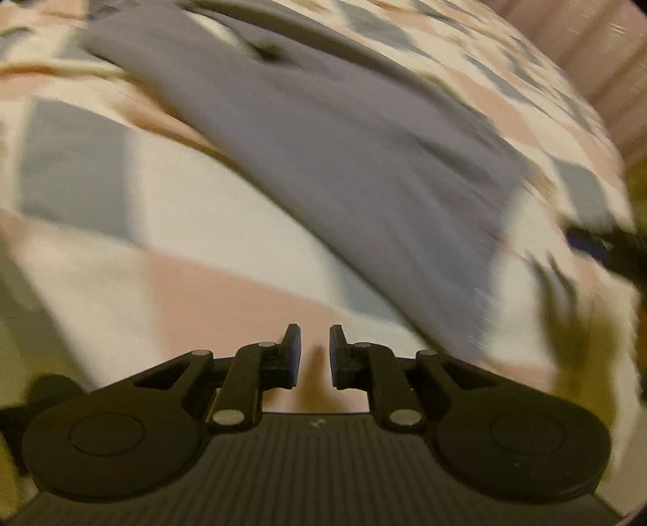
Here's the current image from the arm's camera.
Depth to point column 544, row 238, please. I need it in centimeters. 33.6cm
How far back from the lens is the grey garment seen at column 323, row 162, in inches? 9.7in
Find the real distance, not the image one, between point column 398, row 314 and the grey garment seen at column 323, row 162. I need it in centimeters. 13.9cm
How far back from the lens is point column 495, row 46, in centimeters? 57.3cm
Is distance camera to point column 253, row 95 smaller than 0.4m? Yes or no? Yes
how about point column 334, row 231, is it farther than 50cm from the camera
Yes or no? No
